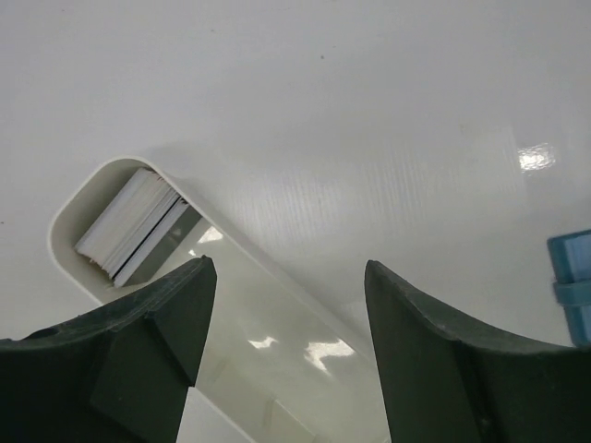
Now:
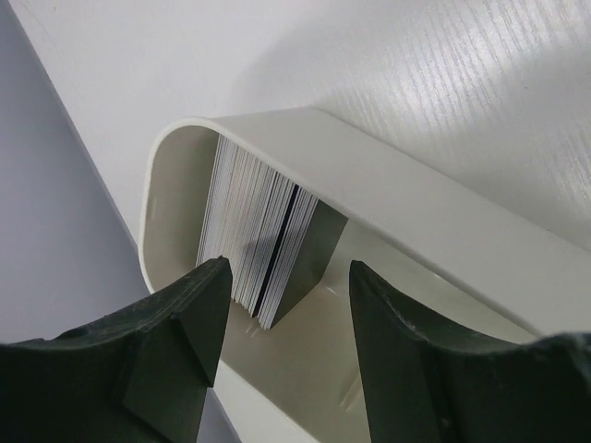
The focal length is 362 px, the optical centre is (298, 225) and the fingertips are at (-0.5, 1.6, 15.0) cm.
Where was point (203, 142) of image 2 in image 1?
[125, 173]
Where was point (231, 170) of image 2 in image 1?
[136, 189]
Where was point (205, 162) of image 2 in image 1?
[115, 188]
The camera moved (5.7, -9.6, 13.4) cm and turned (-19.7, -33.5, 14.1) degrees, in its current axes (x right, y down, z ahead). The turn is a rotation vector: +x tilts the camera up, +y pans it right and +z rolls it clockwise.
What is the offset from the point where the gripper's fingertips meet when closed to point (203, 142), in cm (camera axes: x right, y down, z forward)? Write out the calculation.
Same point in image 1: (125, 173)
Lens distortion: small
Without the rotation = (125, 173) rotated by (19.7, 33.5, -14.1) degrees = (320, 64)
Disparity in x = 320 - 203 = 117 px
Pixels from centre = 320 - 298 = 22 px
Depth = (focal length * move right - pixels from centre * move ahead) / disparity = (362 * 5.7 - 22 * 13.4) / 117 = (2063.4 - 294.8) / 117 = 1768.6 / 117 = 15.1 cm
Right of the camera = (x - centre x) * depth / focal length = (203 - 298) * 15.1 / 362 = -4.0 cm
Down from the camera = (y - centre y) * depth / focal length = (142 - 225) * 15.1 / 362 = -3.5 cm
Offset = (right, down, depth) - fingertips = (-4.0, -3.5, 15.1) - (-0.5, 1.6, 15.0) = (-3.5, -5.1, 0.1) cm
Would closing now pinch that exact spot? no
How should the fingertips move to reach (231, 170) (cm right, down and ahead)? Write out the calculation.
Same point in image 1: (136, 189)
Lens distortion: small
Without the rotation = (136, 189) rotated by (19.7, 33.5, -14.1) degrees = (334, 76)
Disparity in x = 334 - 231 = 103 px
Pixels from centre = 334 - 298 = 36 px
Depth = (focal length * move right - pixels from centre * move ahead) / disparity = (362 * 5.7 - 36 * 13.4) / 103 = (2063.4 - 482.4) / 103 = 1581 / 103 = 15.3 cm
Right of the camera = (x - centre x) * depth / focal length = (231 - 298) * 15.3 / 362 = -2.8 cm
Down from the camera = (y - centre y) * depth / focal length = (170 - 225) * 15.3 / 362 = -2.3 cm
Offset = (right, down, depth) - fingertips = (-2.8, -2.3, 15.3) - (-0.5, 1.6, 15.0) = (-2.3, -3.9, 0.3) cm
Would closing now pinch that exact spot? no
